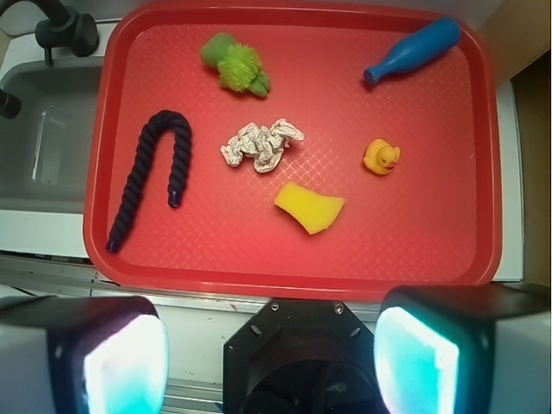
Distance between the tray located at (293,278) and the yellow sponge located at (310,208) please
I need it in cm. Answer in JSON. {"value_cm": 7.1}
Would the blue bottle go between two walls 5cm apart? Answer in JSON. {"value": true}
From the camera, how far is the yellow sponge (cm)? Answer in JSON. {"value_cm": 27.0}
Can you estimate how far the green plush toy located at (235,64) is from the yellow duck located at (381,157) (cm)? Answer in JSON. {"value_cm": 17.2}
